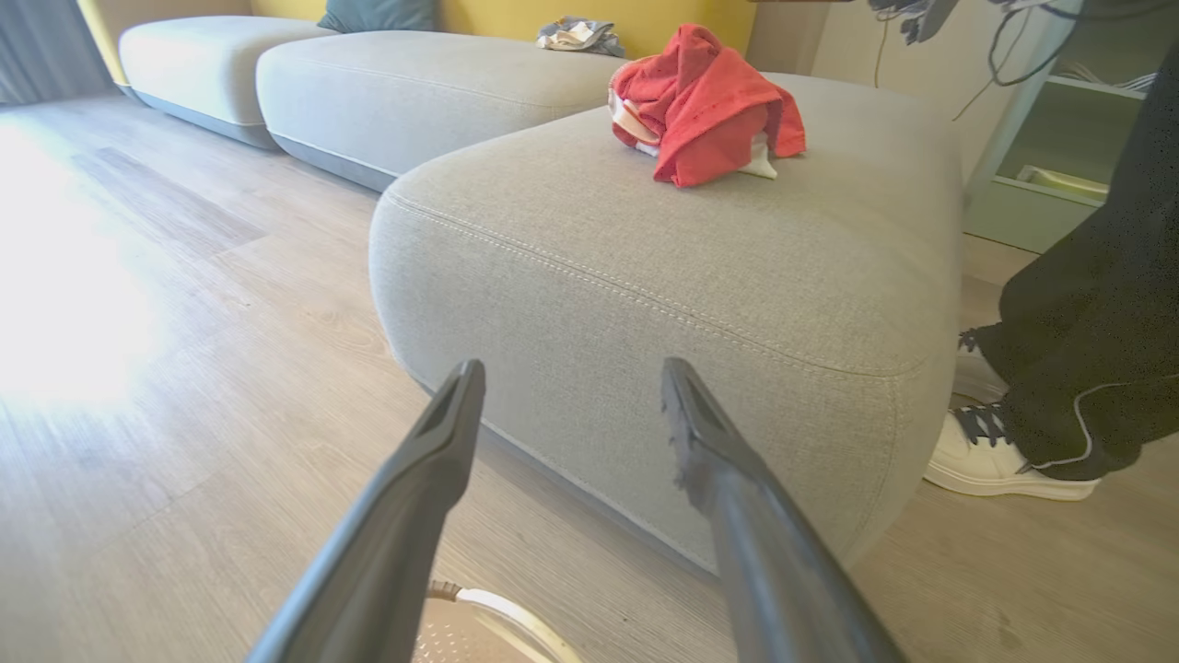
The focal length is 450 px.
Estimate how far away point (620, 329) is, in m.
0.339
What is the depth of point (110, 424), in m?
0.623
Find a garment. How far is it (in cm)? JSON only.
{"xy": [697, 98], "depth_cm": 38.8}
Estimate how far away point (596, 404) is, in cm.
37.4
